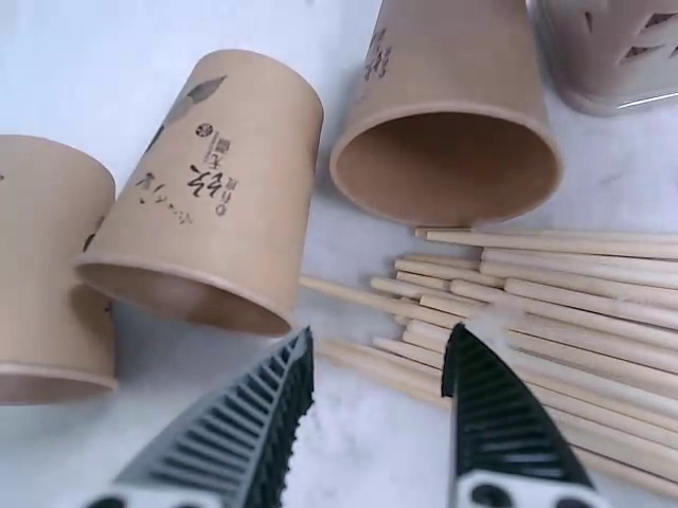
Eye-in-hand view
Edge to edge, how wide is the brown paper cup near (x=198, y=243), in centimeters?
roughly 5.8 cm
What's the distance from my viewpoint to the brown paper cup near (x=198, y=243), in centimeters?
roughly 13.2 cm
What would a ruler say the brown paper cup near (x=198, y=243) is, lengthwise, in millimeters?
roughly 103 mm
